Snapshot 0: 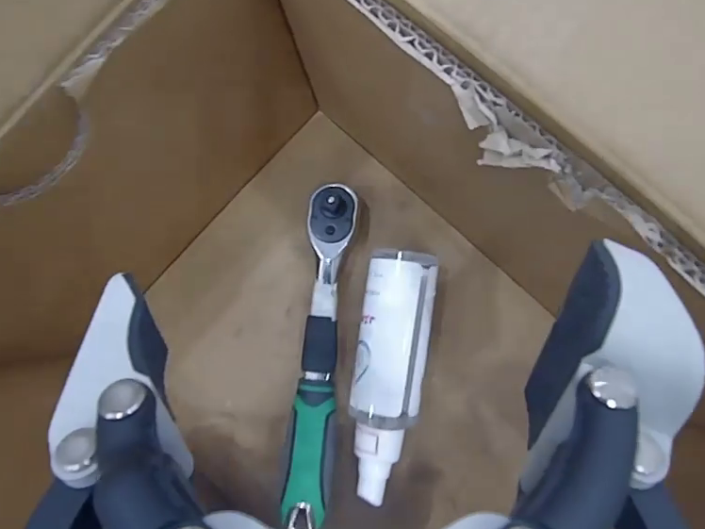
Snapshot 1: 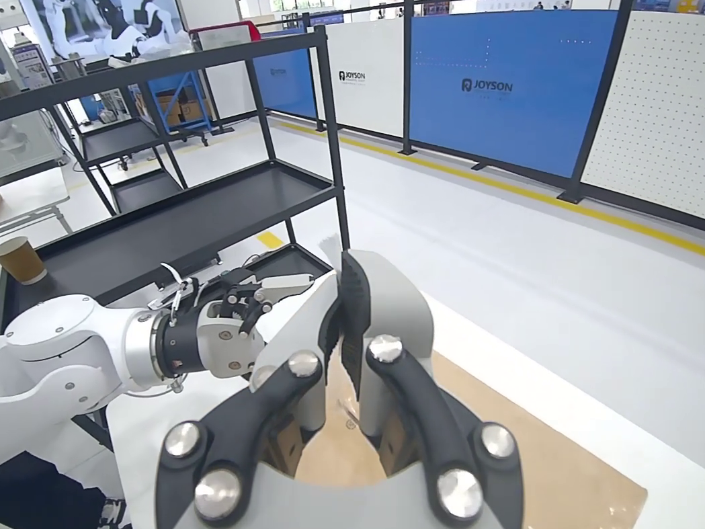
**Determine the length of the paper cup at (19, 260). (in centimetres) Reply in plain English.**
I'd say 9.6 cm.

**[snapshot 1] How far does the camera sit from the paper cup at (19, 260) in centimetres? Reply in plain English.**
The camera is 60.8 cm from the paper cup at (19, 260).

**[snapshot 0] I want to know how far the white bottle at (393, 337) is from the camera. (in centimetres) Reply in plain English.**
It's roughly 25.0 cm from the lens.

